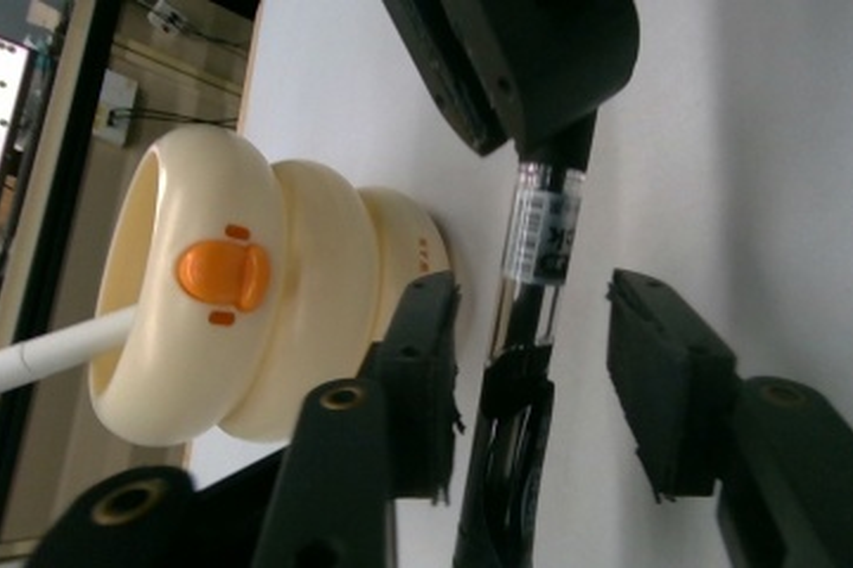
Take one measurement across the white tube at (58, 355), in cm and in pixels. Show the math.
True size ≈ 1.2 cm
Opposite edges: (51, 334), (63, 370)
Size in pixels = √((63 − 51)² + (370 − 334)²) = 38 px
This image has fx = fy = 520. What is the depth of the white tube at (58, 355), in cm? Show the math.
Depth = focal length × true size ÷ size in pixels = 520 × 1.2 ÷ 38 = 16.4 cm
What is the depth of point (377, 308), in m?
0.168
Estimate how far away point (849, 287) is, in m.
0.105
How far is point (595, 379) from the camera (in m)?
0.145
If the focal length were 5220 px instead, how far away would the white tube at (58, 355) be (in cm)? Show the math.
Depth = focal length × true size ÷ size in pixels = 5220 × 1.2 ÷ 38 = 164.8 cm
